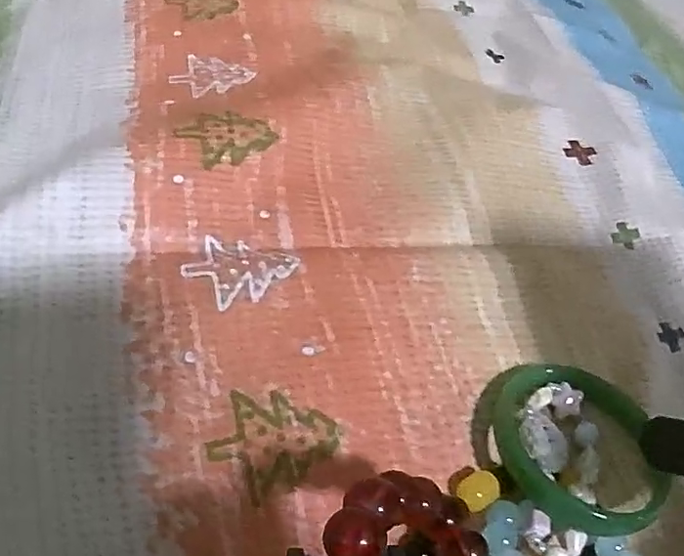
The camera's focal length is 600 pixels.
The camera sees the spot at pixel (x=238, y=289) at a depth of 0.214 m.
From the spot at pixel (x=434, y=359) to the spot at pixel (x=329, y=233) it is 0.066 m.
Behind the spot at pixel (x=434, y=359), at a greater camera distance, sits the spot at pixel (x=129, y=94), by 0.058 m.
The spot at pixel (x=336, y=142) has a depth from the camera of 0.273 m.
Of the spot at pixel (x=508, y=186) and the spot at pixel (x=329, y=233), the camera is closer to the spot at pixel (x=329, y=233).
The 3D distance between the spot at pixel (x=508, y=186) and the spot at pixel (x=129, y=94) comes to 0.187 m.
The distance from the camera to the spot at pixel (x=512, y=252) is 0.258 m.
